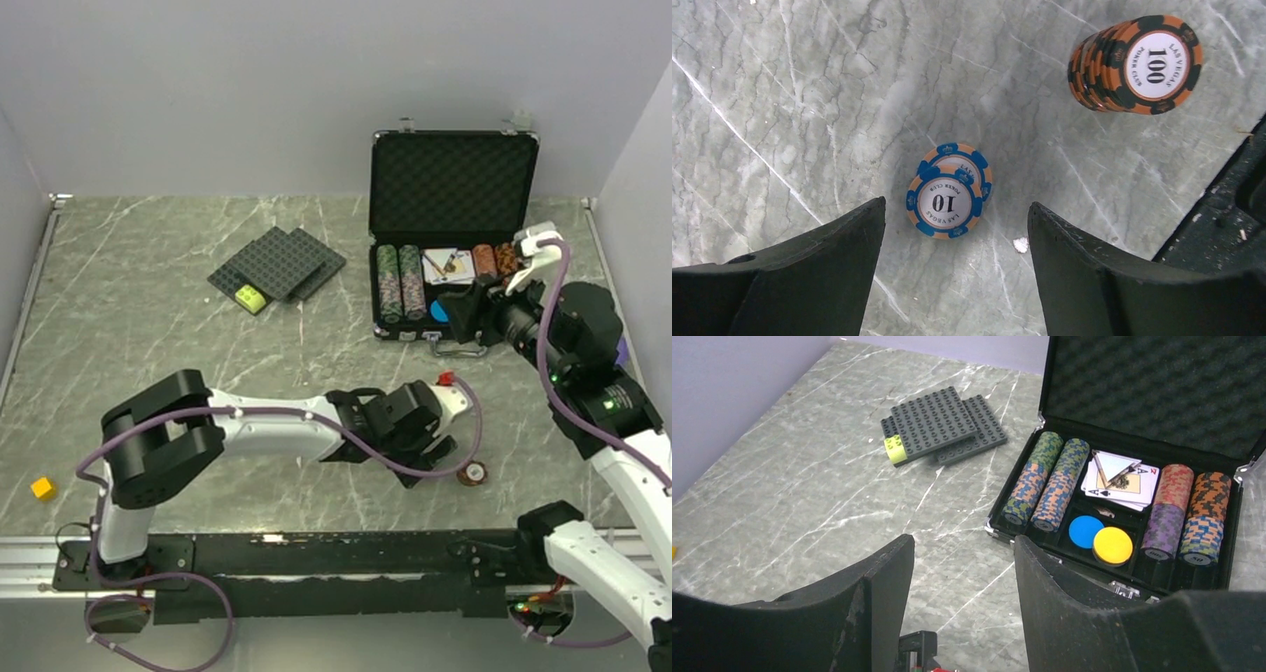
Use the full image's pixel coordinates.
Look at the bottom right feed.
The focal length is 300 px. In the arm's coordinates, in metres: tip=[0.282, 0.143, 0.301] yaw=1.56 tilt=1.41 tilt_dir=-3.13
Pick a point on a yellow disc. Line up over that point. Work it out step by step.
Yellow disc: at (1113, 545)
Where the gripper would land: (1011, 630)
Offset right in the image ≈ 0.144 m
Offset up in the image ≈ 0.099 m
Image right, in the arm's axes = (cos(yaw), sin(yaw)) = (cos(1.56), sin(1.56)) = (0.011, 1.000)
Image up, in the arm's axes = (-sin(yaw), cos(yaw)) = (-1.000, 0.011)
Move = offset right × image right + offset up × image up = 0.144 × (0.011, 1.000) + 0.099 × (-1.000, 0.011) = (-0.097, 0.145) m
New position = tip + move = (0.282, 0.143) + (-0.097, 0.145) = (0.185, 0.288) m
Length of the move = √((-0.097)² + 0.145²) = 0.174 m
Lined up before the move (within 0.02 m)? 0.174 ≥ 0.02, so no
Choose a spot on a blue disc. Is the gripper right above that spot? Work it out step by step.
Blue disc: at (1086, 531)
Where the gripper would land: (1011, 630)
Offset right in the image ≈ 0.115 m
Offset up in the image ≈ 0.125 m
Image right, in the arm's axes = (cos(yaw), sin(yaw)) = (cos(1.56), sin(1.56)) = (0.011, 1.000)
Image up, in the arm's axes = (-sin(yaw), cos(yaw)) = (-1.000, 0.011)
Move = offset right × image right + offset up × image up = 0.115 × (0.011, 1.000) + 0.125 × (-1.000, 0.011) = (-0.124, 0.116) m
New position = tip + move = (0.282, 0.143) + (-0.124, 0.116) = (0.158, 0.259) m
Length of the move = √((-0.124)² + 0.116²) = 0.170 m
Lined up (within 0.02 m)? 0.170 ≥ 0.02, so no
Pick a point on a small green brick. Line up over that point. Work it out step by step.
Small green brick: at (896, 448)
Where the gripper would land: (1011, 630)
Offset right in the image ≈ -0.185 m
Offset up in the image ≈ 0.307 m
Image right, in the arm's axes = (cos(yaw), sin(yaw)) = (cos(1.56), sin(1.56)) = (0.011, 1.000)
Image up, in the arm's axes = (-sin(yaw), cos(yaw)) = (-1.000, 0.011)
Move = offset right × image right + offset up × image up = -0.185 × (0.011, 1.000) + 0.307 × (-1.000, 0.011) = (-0.309, -0.182) m
New position = tip + move = (0.282, 0.143) + (-0.309, -0.182) = (-0.027, -0.039) m
Length of the move = √((-0.309)² + (-0.182)²) = 0.359 m
Lined up before the move (within 0.02 m)? 0.359 ≥ 0.02, so no
